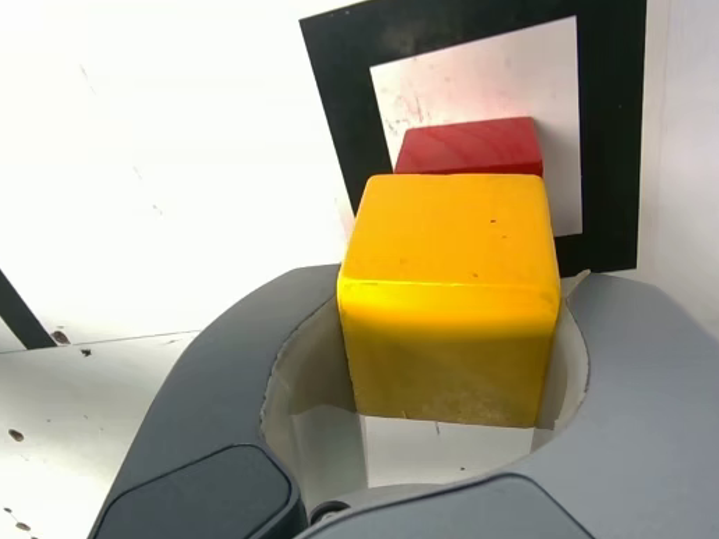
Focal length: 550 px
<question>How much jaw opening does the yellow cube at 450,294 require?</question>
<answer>roughly 1.6 inches</answer>
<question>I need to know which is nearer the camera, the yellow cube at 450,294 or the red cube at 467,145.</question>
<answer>the yellow cube</answer>
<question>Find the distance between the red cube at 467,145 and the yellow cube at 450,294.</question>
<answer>roughly 3.2 inches</answer>
